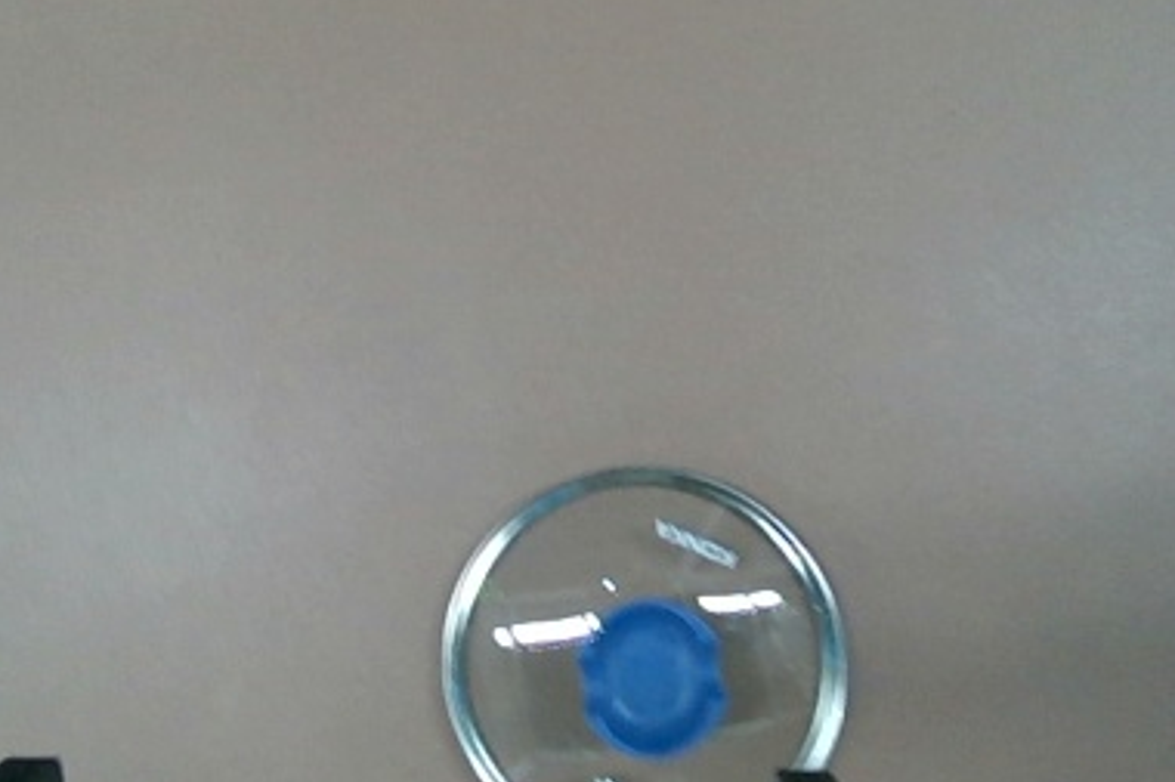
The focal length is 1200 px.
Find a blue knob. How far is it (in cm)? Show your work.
Position in the image: (653, 687)
Opposite edges: (643, 600), (661, 756)
Size in pixels = √((661 − 643)² + (756 − 600)²) = 157 px
Actual size ≈ 6.1 cm
Depth = focal length × actual size ÷ size in pixels = 1200 × 6.1 ÷ 157 = 46.6 cm
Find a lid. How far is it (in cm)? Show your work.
Position in the image: (647, 625)
Opposite edges: (446, 666), (845, 666)
Size in pixels = 845 − 446 = 399 px
Actual size ≈ 17.4 cm
Depth = focal length × actual size ÷ size in pixels = 1200 × 17.4 ÷ 399 = 52.3 cm
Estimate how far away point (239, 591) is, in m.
0.542
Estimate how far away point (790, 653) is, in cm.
52.4
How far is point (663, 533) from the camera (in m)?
0.533
